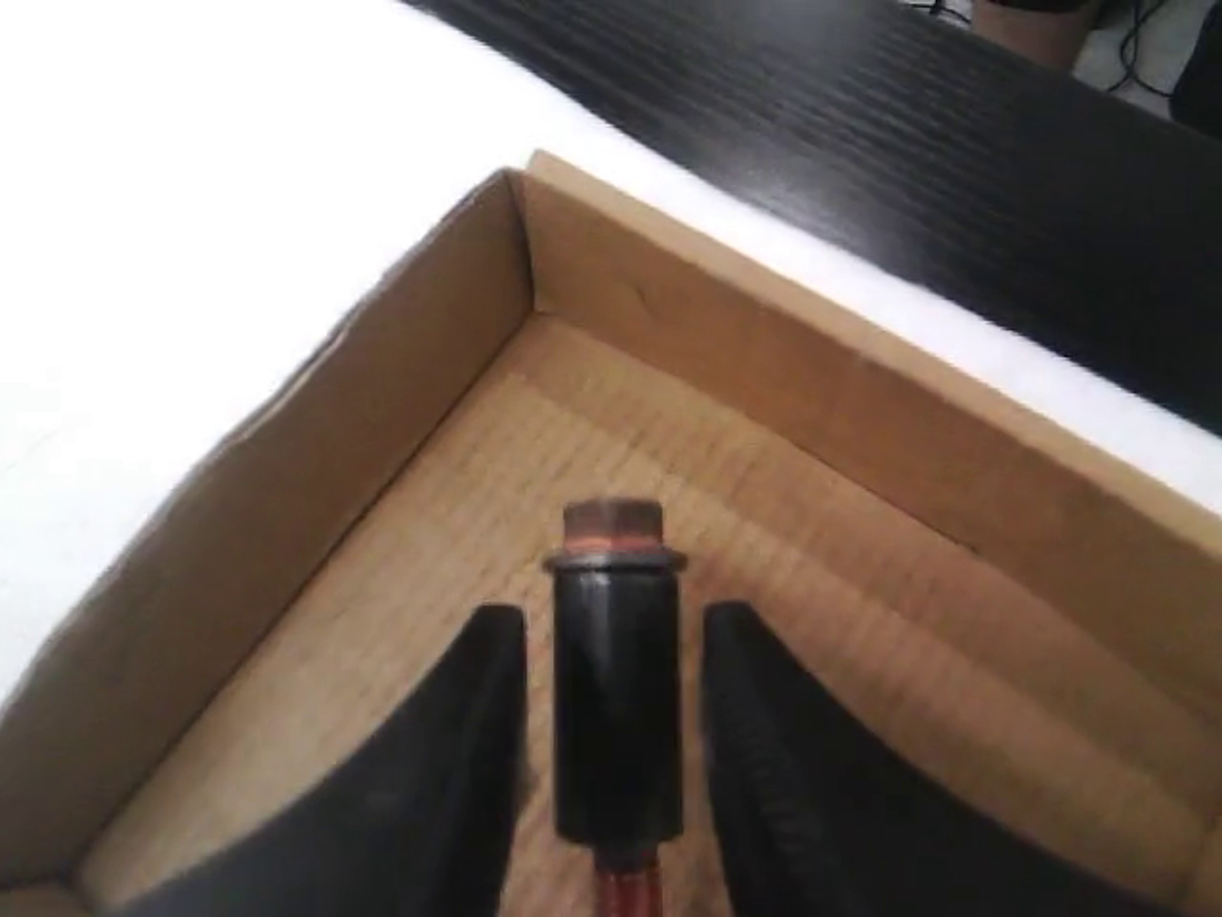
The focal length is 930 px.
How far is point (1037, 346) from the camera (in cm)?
18.7
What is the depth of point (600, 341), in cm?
19.1
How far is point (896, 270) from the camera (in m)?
0.196
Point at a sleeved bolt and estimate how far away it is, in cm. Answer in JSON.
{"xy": [617, 707], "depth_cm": 10.7}
